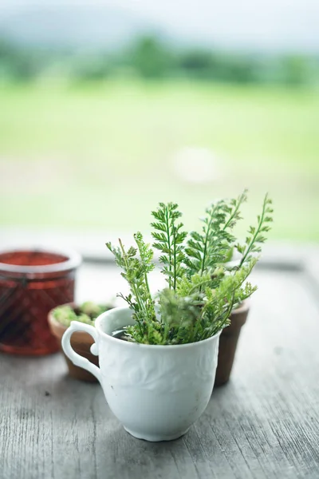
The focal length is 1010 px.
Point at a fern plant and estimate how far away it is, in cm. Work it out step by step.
Position in the image: (191, 273)
Edges: (127, 338), (265, 195)
Apparent size = √((265 − 127)² + (338 − 195)²) = 199 px
Real size ≈ 13.2 cm
Depth = focal length × real size / apparent size = 1010 × 13.2 / 199 = 67.0 cm
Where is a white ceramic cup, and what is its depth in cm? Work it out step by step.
Position in the image: (148, 378)
Edges: (67, 330), (204, 409)
Apparent size = √((204 − 67)² + (409 − 330)²) = 158 px
Real size ≈ 10.3 cm
Depth = focal length × real size / apparent size = 1010 × 10.3 / 158 = 65.8 cm
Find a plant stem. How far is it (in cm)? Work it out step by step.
Position in the image: (168, 247)
Edges: (167, 206), (171, 288)
Apparent size = √((171 − 167)² + (288 − 206)²) = 82 px
Real size ≈ 5.5 cm
Depth = focal length × real size / apparent size = 1010 × 5.5 / 82 = 67.7 cm
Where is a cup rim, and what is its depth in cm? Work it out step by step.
Position in the image: (141, 344)
Edges: (95, 326), (216, 338)
Apparent size = √((216 − 95)² + (338 − 326)²) = 122 px
Real size ≈ 7.8 cm
Depth = focal length × real size / apparent size = 1010 × 7.8 / 122 = 64.6 cm
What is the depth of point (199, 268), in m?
0.681
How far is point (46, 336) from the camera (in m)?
0.820
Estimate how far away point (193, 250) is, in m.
0.680
